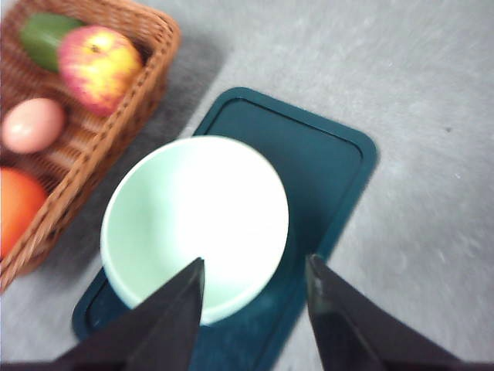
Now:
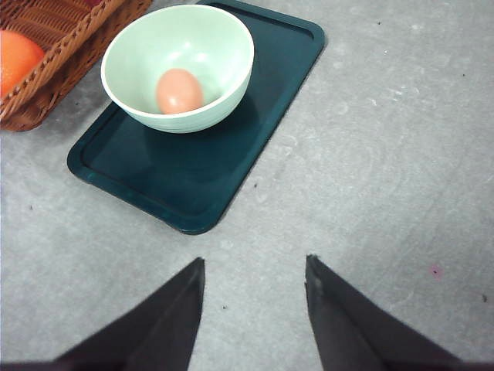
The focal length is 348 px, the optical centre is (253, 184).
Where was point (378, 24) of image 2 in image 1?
[448, 131]
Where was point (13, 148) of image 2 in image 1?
[15, 296]
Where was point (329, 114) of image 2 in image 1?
[383, 270]
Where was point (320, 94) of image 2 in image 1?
[371, 239]
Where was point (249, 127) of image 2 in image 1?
[282, 287]
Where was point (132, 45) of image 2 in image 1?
[139, 194]
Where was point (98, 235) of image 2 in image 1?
out of view
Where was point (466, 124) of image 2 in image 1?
out of view
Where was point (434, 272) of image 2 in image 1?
out of view
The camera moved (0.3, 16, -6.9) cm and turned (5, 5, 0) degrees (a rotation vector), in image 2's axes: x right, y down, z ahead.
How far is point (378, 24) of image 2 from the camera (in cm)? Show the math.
In image 1: (448, 131)
Lens distortion: small
Without the rotation = (448, 131) rotated by (-5, -5, 0) degrees = (408, 163)
Shift in y = 163 - 24 = 139 px
Pixels from centre = 163 - 184 = -21 px
Depth = (focal length * move down - pixels from centre * move ahead) / shift = (348 * 16 - (-21) * (-6.9)) / 139 = (5568 - 144.9) / 139 = 5423.1 / 139 = 39.0 cm
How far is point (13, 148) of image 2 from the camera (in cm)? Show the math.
In image 1: (15, 296)
Lens distortion: small
Without the rotation = (15, 296) rotated by (-5, -5, 0) degrees = (-42, 340)
Shift in y = 340 - 148 = 192 px
Pixels from centre = 340 - 184 = 156 px
Depth = (focal length * move down - pixels from centre * move ahead) / shift = (348 * 16 - 156 * (-6.9)) / 192 = (5568 - (-1076.4)) / 192 = 6644.4 / 192 = 34.6 cm
